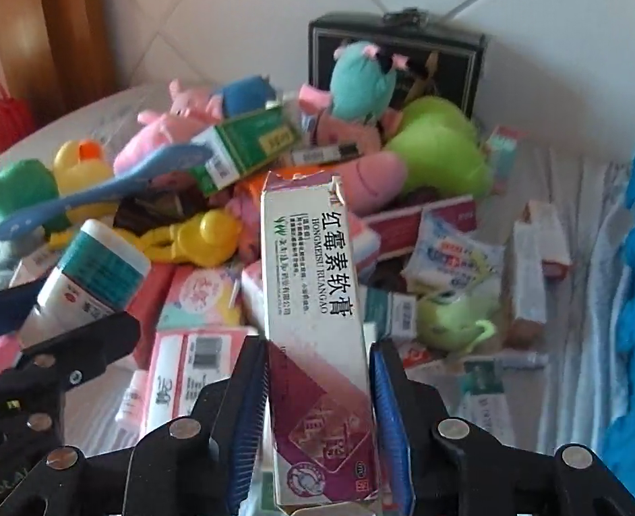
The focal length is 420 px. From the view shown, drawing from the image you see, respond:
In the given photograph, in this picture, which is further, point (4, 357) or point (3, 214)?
point (3, 214)

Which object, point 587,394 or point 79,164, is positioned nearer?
point 587,394

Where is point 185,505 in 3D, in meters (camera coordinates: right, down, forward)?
(-0.024, 0.045, 0.063)

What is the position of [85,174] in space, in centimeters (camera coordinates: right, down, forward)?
(-26.8, -9.4, 42.2)

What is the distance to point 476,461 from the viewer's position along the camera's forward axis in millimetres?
69

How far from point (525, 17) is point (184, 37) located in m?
0.725

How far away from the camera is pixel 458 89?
0.587 meters

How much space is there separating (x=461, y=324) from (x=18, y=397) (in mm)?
321

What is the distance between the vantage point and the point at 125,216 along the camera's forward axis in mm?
394

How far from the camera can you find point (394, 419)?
0.090m

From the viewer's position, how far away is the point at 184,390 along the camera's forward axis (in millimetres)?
287

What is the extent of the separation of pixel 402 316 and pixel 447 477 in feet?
0.869

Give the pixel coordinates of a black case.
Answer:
(395, 49)

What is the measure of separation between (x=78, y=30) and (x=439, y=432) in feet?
3.599

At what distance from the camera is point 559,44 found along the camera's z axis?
1.923ft

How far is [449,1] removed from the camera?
613 millimetres

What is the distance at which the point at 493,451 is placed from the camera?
0.233 feet

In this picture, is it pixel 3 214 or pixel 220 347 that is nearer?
pixel 220 347
